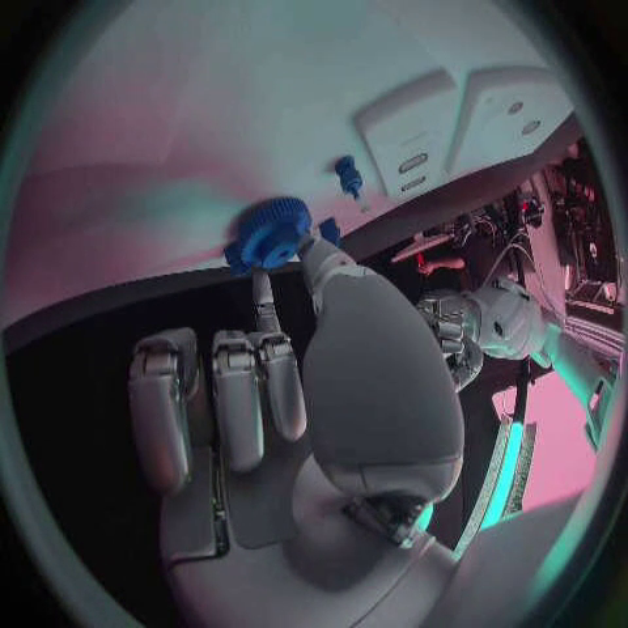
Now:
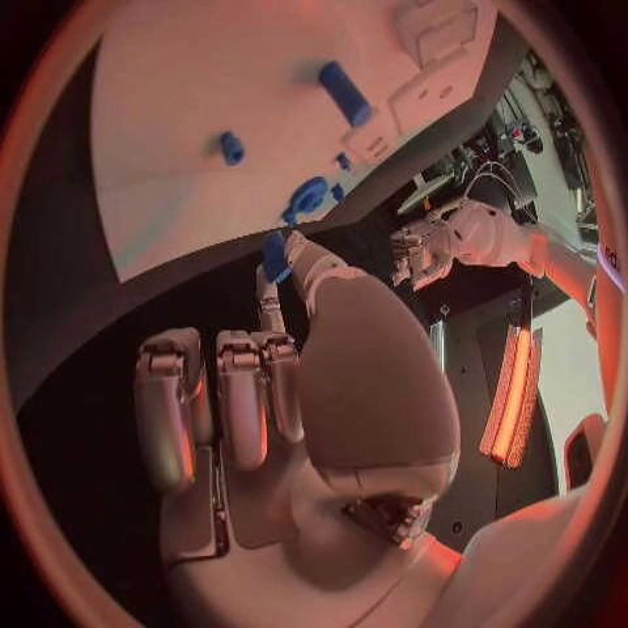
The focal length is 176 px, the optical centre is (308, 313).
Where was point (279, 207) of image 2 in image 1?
[217, 238]
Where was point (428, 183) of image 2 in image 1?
[426, 240]
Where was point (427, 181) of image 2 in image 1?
[425, 237]
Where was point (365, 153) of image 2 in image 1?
[393, 176]
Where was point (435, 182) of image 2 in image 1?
[432, 239]
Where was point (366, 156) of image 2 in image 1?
[392, 183]
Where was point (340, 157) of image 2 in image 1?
[347, 166]
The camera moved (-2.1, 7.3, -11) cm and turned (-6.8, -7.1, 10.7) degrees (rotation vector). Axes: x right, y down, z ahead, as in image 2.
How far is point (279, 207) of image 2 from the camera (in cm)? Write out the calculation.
Match in image 1: (217, 238)
Lens distortion: too large to triangulate
Estimated depth ≈ 23.2 cm
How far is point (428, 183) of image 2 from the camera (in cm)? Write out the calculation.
Match in image 1: (426, 240)
Lens distortion: too large to triangulate
Estimated depth ≈ 111.5 cm
